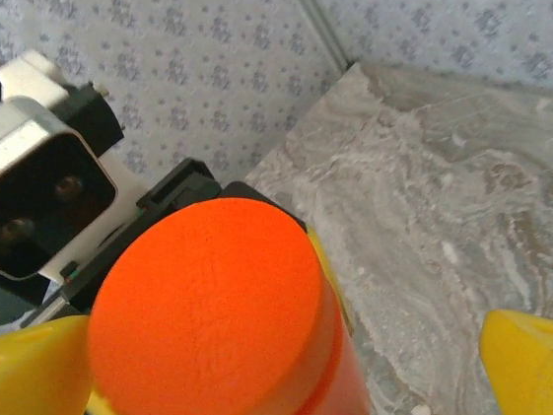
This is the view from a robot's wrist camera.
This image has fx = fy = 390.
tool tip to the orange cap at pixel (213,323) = 1.1in
